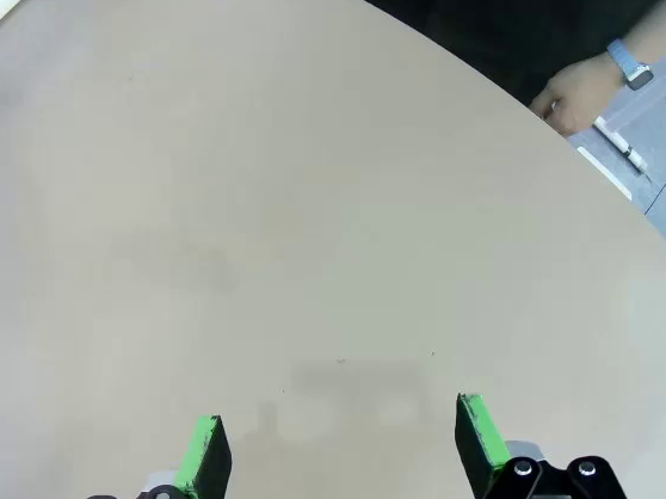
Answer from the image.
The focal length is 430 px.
Question: If I'm looking through this camera, how far away is the surface at (51,153)?
A) 26.8 cm B) 16.2 cm
Answer: A) 26.8 cm

Question: Camera-to-surface at (306,363) range?
A) 26.1 cm B) 13.9 cm
Answer: A) 26.1 cm

Question: which one is more distant the surface at (272,11) or the surface at (146,199)
A) the surface at (272,11) B) the surface at (146,199)
Answer: A) the surface at (272,11)

